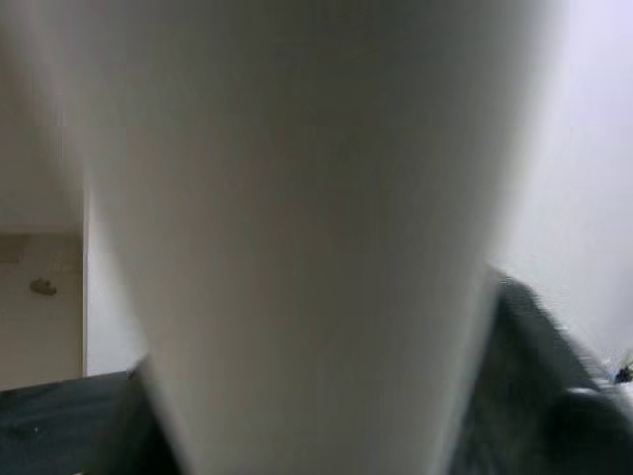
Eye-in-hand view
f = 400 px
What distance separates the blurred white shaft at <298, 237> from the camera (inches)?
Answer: 2.6 inches
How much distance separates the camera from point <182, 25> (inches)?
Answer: 3.4 inches
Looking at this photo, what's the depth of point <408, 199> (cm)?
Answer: 8.0 centimeters
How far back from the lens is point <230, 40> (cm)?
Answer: 8.1 centimeters
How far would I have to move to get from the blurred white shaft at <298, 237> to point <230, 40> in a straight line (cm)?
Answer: 4.5 centimeters
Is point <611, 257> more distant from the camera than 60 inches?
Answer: no
